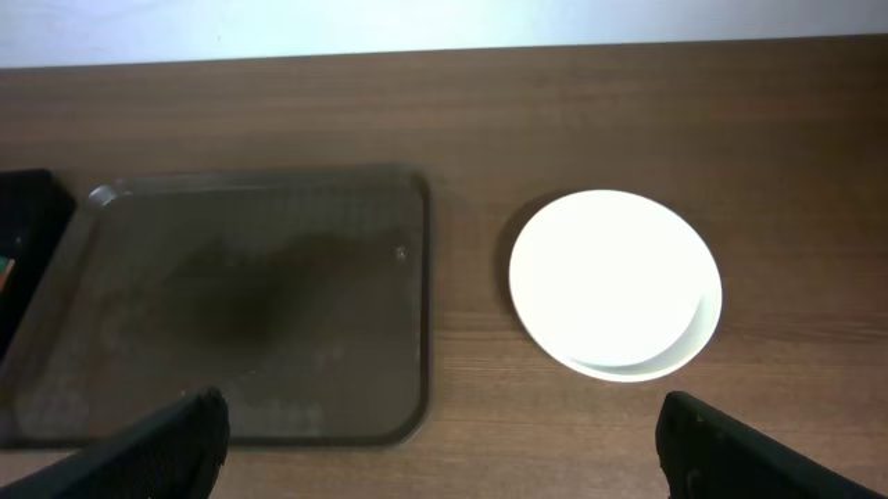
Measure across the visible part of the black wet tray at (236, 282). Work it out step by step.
Physical size ~ 41.1 cm
Edges: (29, 308), (427, 306)
Size in pixels = sqrt((427 - 29)**2 + (308 - 306)**2) = 398 px
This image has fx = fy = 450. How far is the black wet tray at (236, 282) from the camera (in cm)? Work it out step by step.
Depth = focal length * physical size / size in pixels = 450 * 41.1 / 398 = 46.5 cm
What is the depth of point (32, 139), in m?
0.594
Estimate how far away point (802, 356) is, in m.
0.393
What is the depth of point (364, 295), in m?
0.448
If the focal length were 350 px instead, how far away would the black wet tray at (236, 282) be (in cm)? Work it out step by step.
Depth = focal length * physical size / size in pixels = 350 * 41.1 / 398 = 36.1 cm
